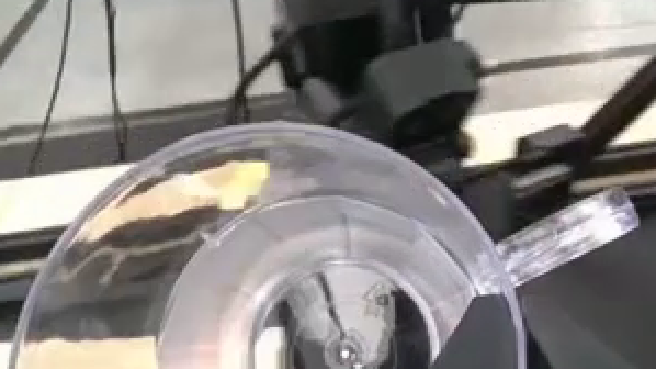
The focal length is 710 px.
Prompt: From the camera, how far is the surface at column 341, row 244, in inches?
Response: That's 5.7 in.

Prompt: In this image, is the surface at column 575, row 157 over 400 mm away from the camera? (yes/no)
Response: yes

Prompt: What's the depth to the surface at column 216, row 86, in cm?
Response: That's 268.7 cm.

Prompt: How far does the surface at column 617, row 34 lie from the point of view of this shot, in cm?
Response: Its depth is about 239.6 cm.

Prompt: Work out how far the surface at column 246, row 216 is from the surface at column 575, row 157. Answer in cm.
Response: roughly 46.3 cm

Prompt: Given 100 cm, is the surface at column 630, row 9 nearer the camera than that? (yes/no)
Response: no

